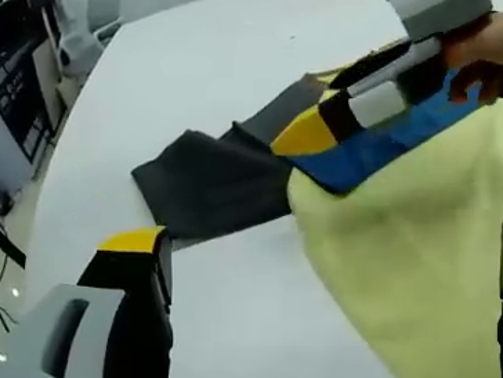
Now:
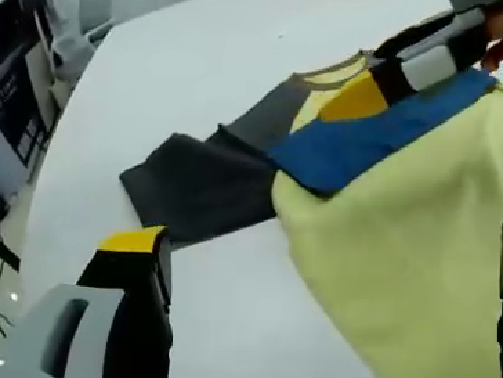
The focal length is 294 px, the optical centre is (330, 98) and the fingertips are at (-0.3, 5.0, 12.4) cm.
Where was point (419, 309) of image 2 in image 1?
[431, 305]
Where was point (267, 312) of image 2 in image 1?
[281, 308]
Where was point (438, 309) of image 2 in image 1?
[450, 306]
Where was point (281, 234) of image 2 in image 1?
[295, 231]
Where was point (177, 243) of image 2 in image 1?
[190, 239]
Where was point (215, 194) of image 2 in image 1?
[229, 191]
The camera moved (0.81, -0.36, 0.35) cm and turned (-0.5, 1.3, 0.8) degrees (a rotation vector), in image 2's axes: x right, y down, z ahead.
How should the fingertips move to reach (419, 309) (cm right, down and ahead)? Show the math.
Match in image 1: (431, 305)
Lens distortion: noticeable, but triangulation still works here
Without the rotation = (431, 305) rotated by (0.5, -1.3, -0.8) degrees = (426, 298)
Disparity in y = 298 - 309 = -11 px
Pixels from centre = 298 - 98 = 200 px
Depth = (focal length * move down - pixels from centre * move ahead) / disparity = (294 * (-0.36) - 200 * 0.35) / (-11) = (-105.84 - 70) / (-11) = -175.84 / (-11) = 16.0 cm
Right of the camera: about 6.3 cm
Down from the camera: about 14.8 cm
Offset = (right, down, depth) - fingertips = (6.3, 14.8, 16.0) - (-0.3, 5.0, 12.4) = (6.6, 9.8, 3.6) cm
Between the fingers? no
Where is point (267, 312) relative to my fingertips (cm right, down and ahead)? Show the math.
Match in image 1: (281, 308)
Lens distortion: too large to triangulate
Depth: about 16.7 cm
Right of the camera: about -4.5 cm
Down from the camera: about 15.4 cm
Offset = (right, down, depth) - fingertips = (-4.5, 15.4, 16.7) - (-0.3, 5.0, 12.4) = (-4.2, 10.4, 4.3) cm
Between the fingers? no
